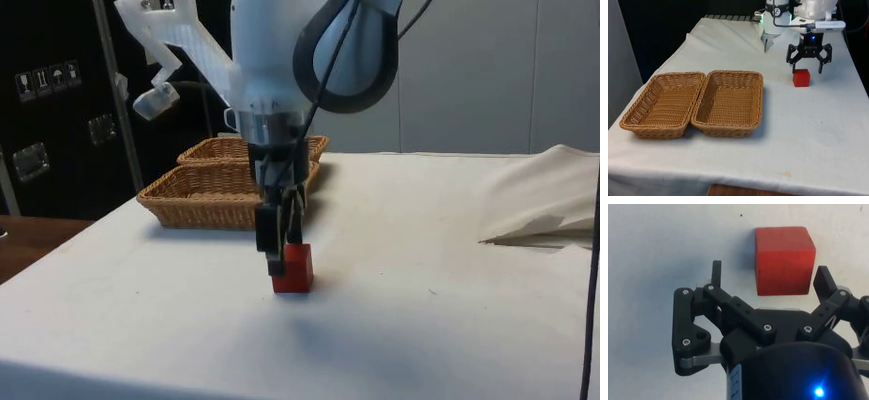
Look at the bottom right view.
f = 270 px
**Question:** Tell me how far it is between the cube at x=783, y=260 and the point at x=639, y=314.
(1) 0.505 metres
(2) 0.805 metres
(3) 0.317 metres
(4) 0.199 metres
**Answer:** 4

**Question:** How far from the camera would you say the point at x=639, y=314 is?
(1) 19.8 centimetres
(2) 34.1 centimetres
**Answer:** 2

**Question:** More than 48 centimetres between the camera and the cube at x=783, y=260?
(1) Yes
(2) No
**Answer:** 2

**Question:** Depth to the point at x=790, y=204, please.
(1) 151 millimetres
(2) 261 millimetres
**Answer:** 2

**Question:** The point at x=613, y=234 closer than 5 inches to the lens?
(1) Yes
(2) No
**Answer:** 2

